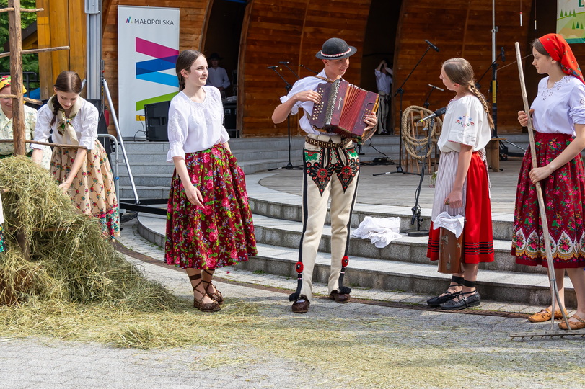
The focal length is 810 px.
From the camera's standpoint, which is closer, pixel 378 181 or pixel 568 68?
pixel 568 68

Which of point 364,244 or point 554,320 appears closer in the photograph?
point 554,320

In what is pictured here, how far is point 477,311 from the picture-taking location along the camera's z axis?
17.0ft

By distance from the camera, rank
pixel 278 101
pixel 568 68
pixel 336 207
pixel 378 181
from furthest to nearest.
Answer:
pixel 278 101, pixel 378 181, pixel 336 207, pixel 568 68

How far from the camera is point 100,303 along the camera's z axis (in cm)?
533

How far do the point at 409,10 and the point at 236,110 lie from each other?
4.07 meters

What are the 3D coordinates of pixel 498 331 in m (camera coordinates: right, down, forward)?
(1.19, 0.79, 4.65)

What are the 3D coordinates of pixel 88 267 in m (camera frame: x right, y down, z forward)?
(-1.34, 0.48, 5.50)

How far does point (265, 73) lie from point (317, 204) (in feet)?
35.7

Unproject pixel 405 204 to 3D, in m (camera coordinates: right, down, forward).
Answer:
(1.08, 0.10, 7.78)

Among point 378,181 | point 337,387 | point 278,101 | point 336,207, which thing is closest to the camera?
point 337,387

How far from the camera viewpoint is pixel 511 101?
17.2m

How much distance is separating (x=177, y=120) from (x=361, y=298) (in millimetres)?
1779

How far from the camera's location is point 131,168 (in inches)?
479

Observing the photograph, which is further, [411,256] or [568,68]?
[411,256]

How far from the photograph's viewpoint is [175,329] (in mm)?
4788

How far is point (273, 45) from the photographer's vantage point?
51.8ft

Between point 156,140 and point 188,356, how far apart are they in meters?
8.93

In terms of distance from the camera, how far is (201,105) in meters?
5.25

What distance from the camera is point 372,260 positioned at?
6516 millimetres

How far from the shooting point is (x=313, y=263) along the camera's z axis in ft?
17.7

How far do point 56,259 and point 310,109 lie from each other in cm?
192

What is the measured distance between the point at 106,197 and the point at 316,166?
1.90 meters
